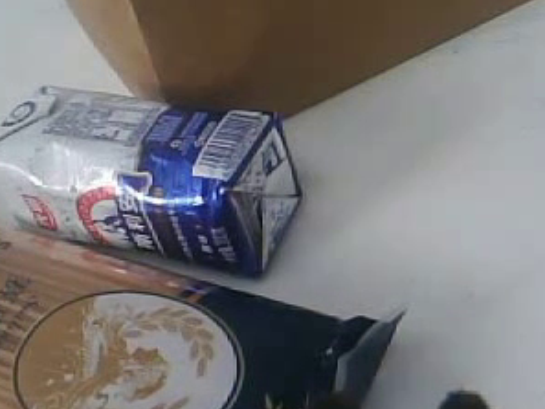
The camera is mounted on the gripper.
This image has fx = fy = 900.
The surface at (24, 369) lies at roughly 279 mm from the camera.
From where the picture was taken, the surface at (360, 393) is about 264 mm away.
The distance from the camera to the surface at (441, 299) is 296 mm.
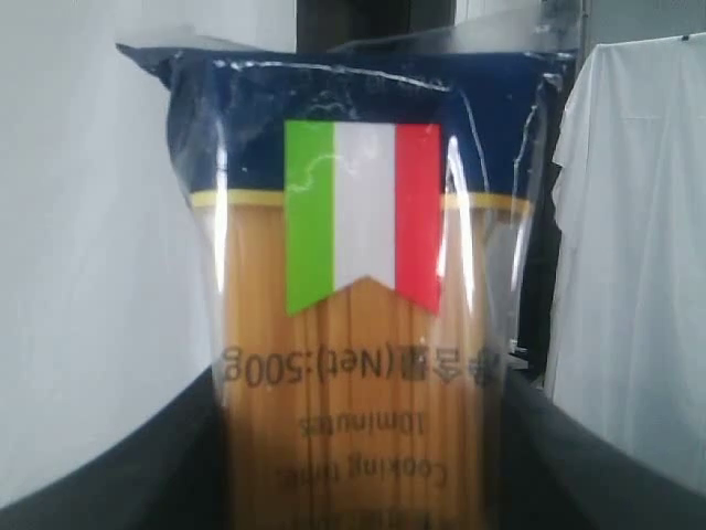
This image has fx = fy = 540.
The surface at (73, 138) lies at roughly 506 mm from the camera.
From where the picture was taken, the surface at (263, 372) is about 88 mm away.
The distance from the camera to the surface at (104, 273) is 537 mm.
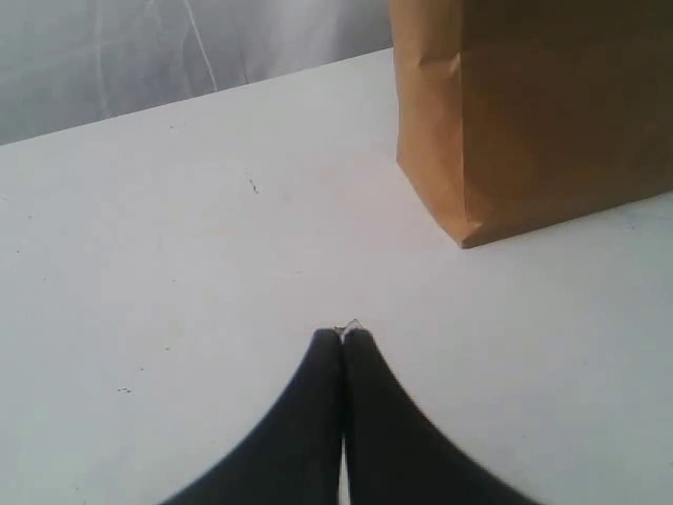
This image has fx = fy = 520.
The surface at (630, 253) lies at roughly 358 mm from the camera.
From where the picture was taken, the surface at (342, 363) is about 97 mm away.
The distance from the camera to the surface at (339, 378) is 92 mm.
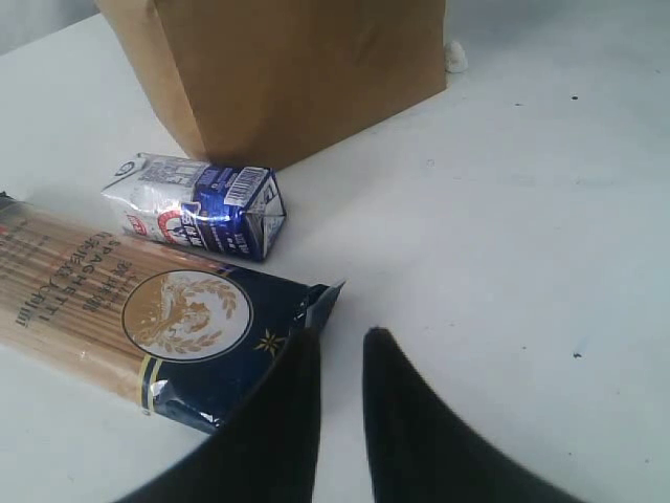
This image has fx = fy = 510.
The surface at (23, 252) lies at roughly 321 mm from the camera.
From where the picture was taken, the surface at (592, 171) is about 340 mm away.
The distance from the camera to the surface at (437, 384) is 246 mm.
